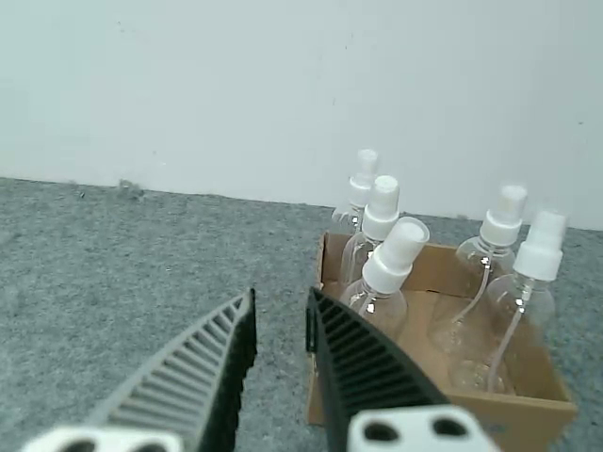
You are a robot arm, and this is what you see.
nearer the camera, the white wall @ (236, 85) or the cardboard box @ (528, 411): cardboard box
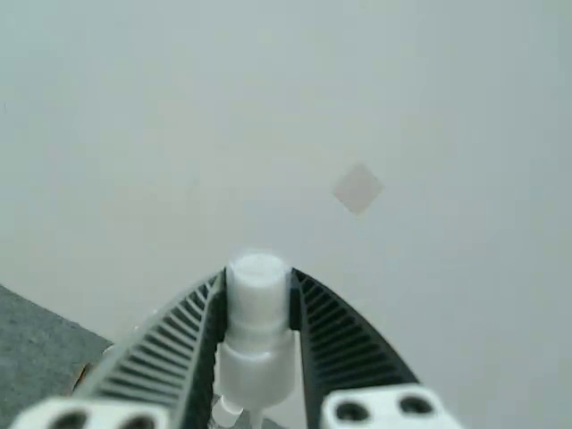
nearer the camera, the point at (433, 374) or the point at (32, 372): point at (32, 372)
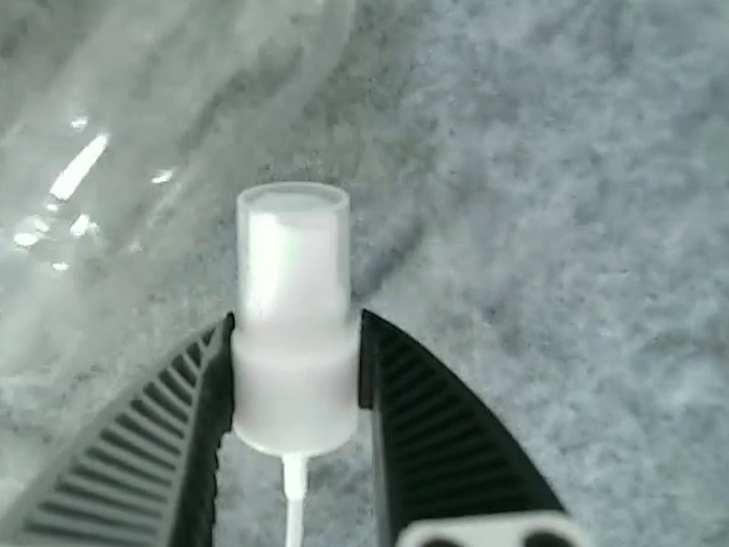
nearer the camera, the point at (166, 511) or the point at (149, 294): point at (166, 511)
